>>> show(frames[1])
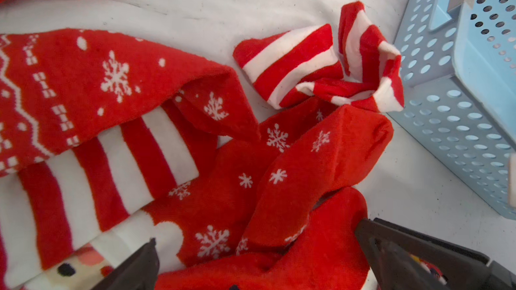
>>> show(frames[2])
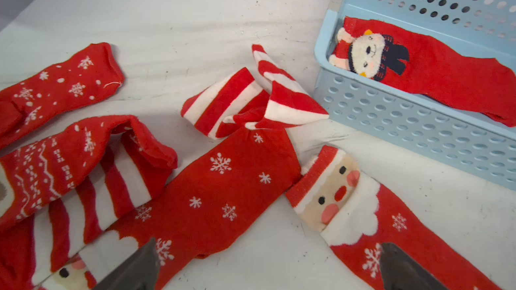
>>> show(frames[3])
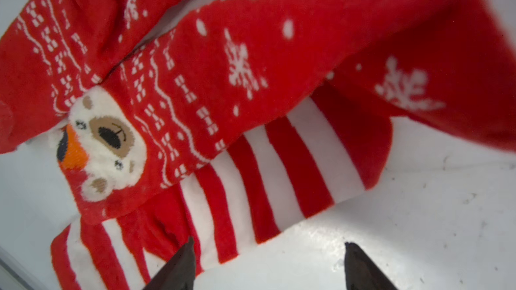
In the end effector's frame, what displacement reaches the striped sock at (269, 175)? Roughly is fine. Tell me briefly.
You'd move 0 inches left, 1 inch up and 1 inch forward.
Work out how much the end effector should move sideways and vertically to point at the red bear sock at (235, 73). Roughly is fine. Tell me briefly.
Go 1 inch left and 3 inches up.
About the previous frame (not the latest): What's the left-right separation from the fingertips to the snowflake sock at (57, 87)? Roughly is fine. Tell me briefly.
Looks like 9 inches left.
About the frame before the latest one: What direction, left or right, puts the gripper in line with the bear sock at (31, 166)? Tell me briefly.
I'd say left.
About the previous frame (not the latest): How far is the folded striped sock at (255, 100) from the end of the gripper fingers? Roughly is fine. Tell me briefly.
I'd put it at 7 inches.
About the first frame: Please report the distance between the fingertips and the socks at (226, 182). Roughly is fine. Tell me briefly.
Close to 3 inches.
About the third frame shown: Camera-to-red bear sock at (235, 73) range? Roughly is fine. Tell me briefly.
Estimated at 3 inches.
